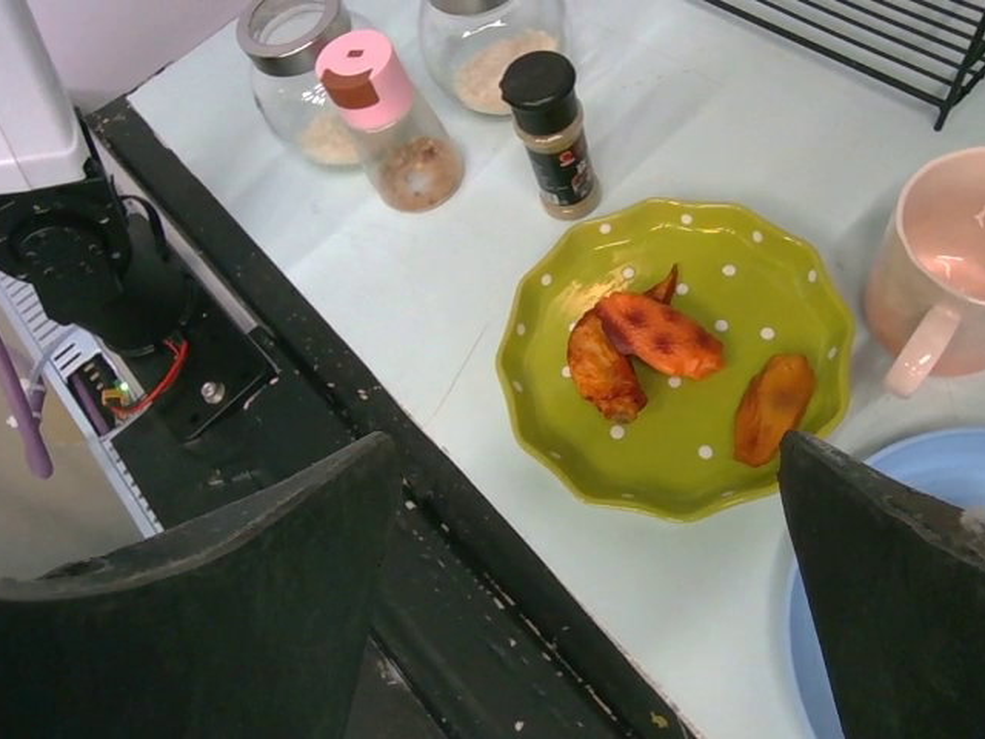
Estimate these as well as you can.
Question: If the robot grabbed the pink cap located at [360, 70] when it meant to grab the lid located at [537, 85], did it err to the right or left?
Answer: Left.

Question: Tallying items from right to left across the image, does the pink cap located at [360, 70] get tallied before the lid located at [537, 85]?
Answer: No.

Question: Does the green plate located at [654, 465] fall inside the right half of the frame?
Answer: Yes.

